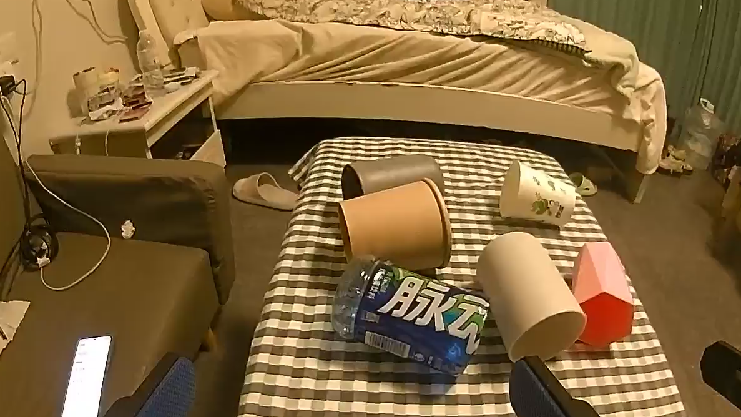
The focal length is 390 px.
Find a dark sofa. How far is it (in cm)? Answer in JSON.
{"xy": [53, 271], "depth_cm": 65.2}
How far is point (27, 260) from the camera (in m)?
0.645
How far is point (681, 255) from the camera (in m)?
1.138
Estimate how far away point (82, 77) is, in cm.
83.7
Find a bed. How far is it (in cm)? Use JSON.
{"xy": [428, 52], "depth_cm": 116.8}
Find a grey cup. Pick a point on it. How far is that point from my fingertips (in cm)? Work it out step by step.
Where the fingertips would meet: pixel (350, 348), depth: about 13.1 cm
Grey cup: pixel (391, 174), depth: about 39.8 cm
Forward = object depth - fingertip depth = 39.8 - 13.1 = 26.7 cm
Right of the fingertips: about 4.2 cm
Down from the fingertips: about -11.2 cm
Total distance = sqrt(forward^2 + right^2 + down^2) = sqrt(26.7^2 + 4.2^2 + (-11.2)^2) = 29.3 cm
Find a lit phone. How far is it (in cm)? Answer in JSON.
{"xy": [86, 379], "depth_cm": 47.0}
